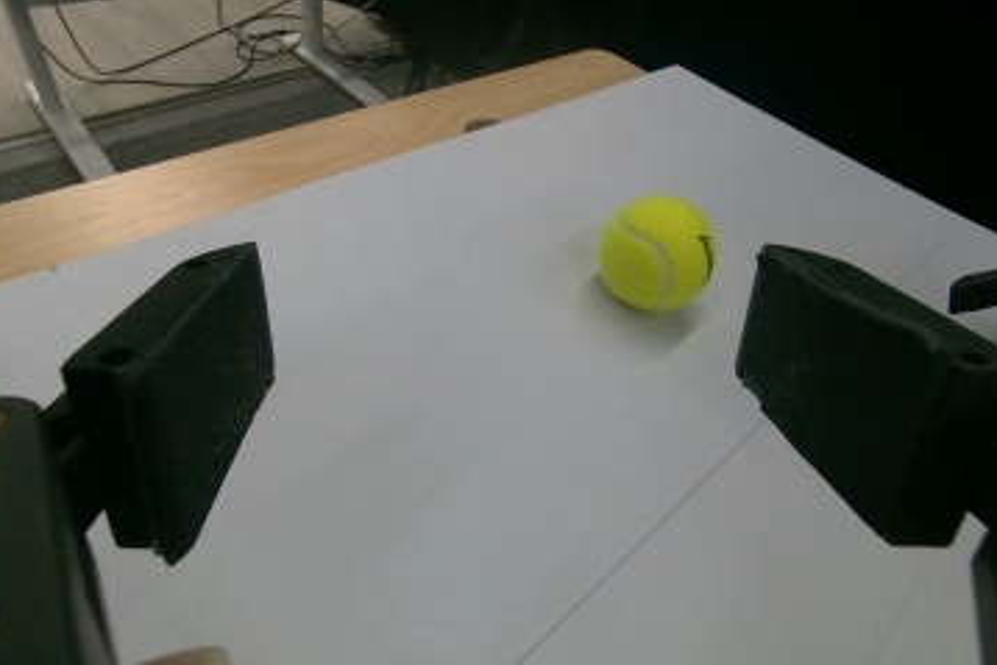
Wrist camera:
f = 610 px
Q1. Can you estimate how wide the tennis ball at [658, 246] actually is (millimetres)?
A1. 63 millimetres

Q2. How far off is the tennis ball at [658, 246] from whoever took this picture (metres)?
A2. 0.325 metres

